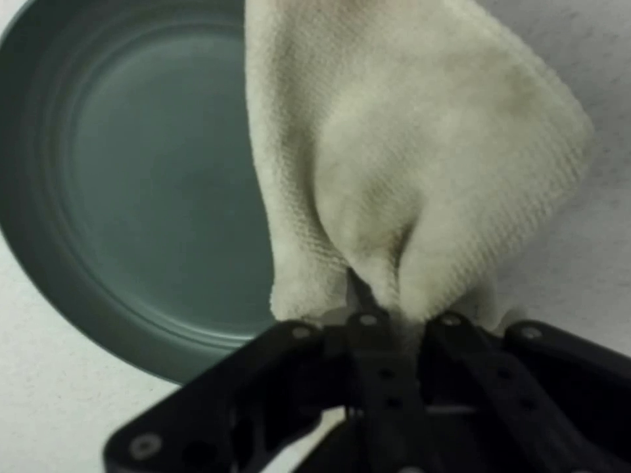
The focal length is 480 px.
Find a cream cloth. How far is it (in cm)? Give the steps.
Position in the image: (426, 131)
Edges: (254, 161), (584, 161)
Apparent span = 584 − 254 = 330 px
True span ≈ 9.8 cm
Distance from the camera = focal length × true span / apparent span = 480 × 9.8 / 330 = 14.3 cm
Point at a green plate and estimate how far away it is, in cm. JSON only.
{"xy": [162, 165], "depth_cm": 27.9}
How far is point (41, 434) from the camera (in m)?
0.432
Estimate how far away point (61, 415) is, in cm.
41.5
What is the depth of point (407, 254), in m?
0.147
